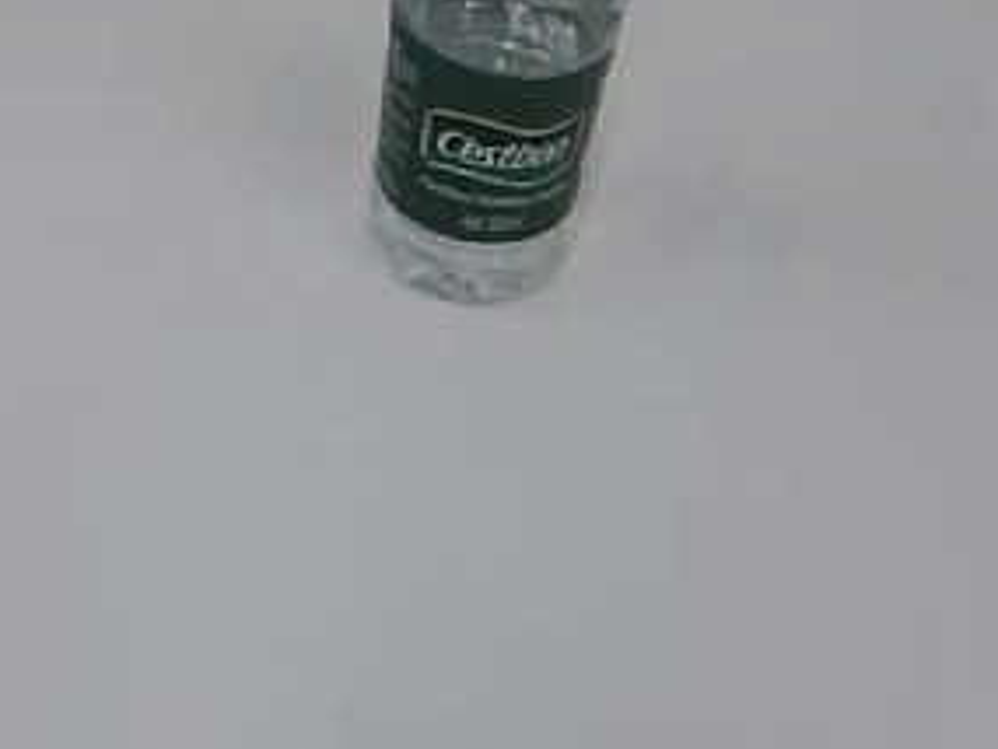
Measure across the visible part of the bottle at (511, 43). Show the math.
Physical size: about 5.8 cm
Edges: (388, 21), (616, 62)
Apparent size = sqrt((616 - 388)^2 + (62 - 21)^2) = 232 px
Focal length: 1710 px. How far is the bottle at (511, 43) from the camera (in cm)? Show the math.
Depth = focal length * physical size / apparent size = 1710 * 5.8 / 232 = 42.8 cm
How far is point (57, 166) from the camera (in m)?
0.501
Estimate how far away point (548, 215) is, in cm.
46.5
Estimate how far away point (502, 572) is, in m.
0.427
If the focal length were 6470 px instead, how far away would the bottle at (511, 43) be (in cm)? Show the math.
Depth = focal length * physical size / apparent size = 6470 * 5.8 / 232 = 161.8 cm
